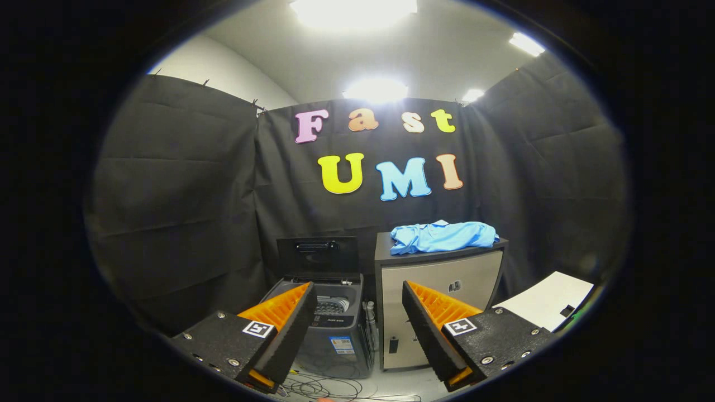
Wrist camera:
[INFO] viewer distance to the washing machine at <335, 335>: 37.1 centimeters
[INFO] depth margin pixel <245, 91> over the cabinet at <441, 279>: 62.7 centimeters
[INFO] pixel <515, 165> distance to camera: 86.6 centimeters
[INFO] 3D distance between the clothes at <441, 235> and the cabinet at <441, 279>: 14.7 centimeters
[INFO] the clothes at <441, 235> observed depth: 48.9 centimeters
